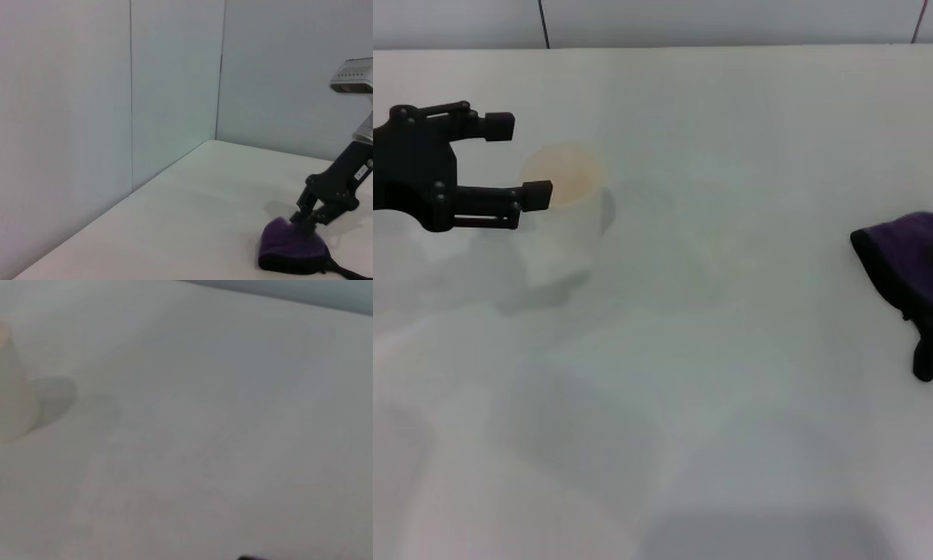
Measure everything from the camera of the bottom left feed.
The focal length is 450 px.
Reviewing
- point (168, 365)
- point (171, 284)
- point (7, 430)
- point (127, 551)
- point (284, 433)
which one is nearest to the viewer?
point (127, 551)

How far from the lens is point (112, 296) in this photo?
1.727 feet

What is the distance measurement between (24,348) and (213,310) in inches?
7.97

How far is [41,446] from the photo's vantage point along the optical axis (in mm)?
364

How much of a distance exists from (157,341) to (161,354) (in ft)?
0.077

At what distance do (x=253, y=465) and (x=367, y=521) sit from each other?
8.0 centimetres

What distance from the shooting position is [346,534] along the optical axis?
0.846 ft

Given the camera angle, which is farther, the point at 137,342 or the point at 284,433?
the point at 137,342

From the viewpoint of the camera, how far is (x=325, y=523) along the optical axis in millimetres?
266

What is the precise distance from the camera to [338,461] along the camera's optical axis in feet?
0.970

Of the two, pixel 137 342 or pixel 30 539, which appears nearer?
pixel 30 539

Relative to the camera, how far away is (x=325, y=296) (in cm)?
42.8

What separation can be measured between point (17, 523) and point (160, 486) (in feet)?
0.328

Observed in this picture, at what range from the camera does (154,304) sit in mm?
493

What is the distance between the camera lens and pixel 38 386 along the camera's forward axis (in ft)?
1.390

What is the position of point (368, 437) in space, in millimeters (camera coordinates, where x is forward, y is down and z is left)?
(304, 12, -123)

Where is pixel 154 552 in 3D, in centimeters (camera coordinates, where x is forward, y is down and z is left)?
(27.4, 8.0, 1.9)

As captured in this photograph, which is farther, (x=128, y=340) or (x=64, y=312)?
(x=64, y=312)

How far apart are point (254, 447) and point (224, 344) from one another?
0.437ft

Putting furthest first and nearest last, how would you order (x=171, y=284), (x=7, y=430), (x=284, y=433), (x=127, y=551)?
1. (x=171, y=284)
2. (x=7, y=430)
3. (x=284, y=433)
4. (x=127, y=551)

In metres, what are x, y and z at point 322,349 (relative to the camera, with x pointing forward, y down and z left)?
(0.380, -0.060, -0.116)

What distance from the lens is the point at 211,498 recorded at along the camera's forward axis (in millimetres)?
295

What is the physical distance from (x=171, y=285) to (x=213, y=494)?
30.2cm
